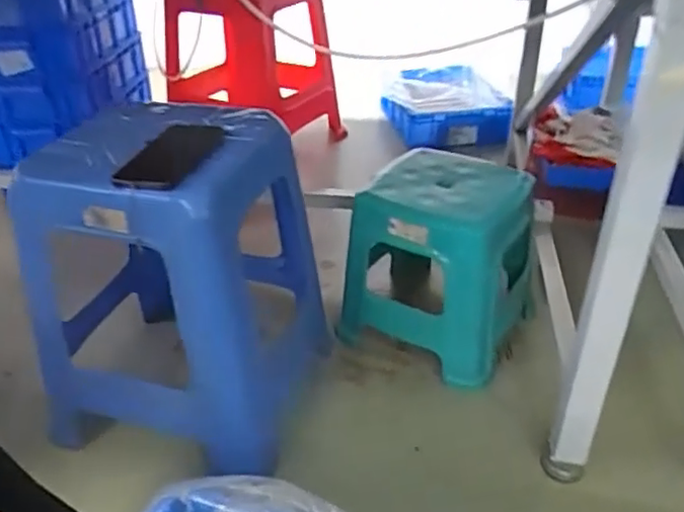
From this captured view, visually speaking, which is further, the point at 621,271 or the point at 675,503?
the point at 675,503

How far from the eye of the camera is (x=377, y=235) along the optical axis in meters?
0.960

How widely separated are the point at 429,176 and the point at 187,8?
819 millimetres

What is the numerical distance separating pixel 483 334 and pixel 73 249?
2.204 feet

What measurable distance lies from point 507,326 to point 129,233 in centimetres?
63.7

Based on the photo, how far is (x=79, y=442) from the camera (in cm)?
90.8

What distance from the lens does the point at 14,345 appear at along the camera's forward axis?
3.710ft

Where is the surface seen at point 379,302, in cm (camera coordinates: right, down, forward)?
(6.0, 7.5, 102.6)

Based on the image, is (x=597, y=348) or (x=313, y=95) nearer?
(x=597, y=348)

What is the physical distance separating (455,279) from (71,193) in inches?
21.10

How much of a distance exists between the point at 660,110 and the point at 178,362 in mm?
873

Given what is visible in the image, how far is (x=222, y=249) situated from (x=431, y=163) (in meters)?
0.447

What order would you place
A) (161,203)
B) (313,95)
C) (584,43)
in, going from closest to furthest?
(161,203) < (584,43) < (313,95)

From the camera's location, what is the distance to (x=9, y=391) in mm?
1125

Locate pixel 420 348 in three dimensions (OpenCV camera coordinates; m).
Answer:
(0.124, 0.148, 1.010)

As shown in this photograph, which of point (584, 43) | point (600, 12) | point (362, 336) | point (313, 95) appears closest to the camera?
point (600, 12)

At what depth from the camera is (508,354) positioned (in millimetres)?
1067

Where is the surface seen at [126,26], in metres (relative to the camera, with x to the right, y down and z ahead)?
(-0.548, -0.582, 1.578)

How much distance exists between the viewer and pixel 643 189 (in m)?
0.655

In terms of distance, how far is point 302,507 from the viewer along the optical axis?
2.279ft

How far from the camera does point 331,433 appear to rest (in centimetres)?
90.6

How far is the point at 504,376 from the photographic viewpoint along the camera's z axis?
101.8 cm

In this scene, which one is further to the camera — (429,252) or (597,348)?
(429,252)
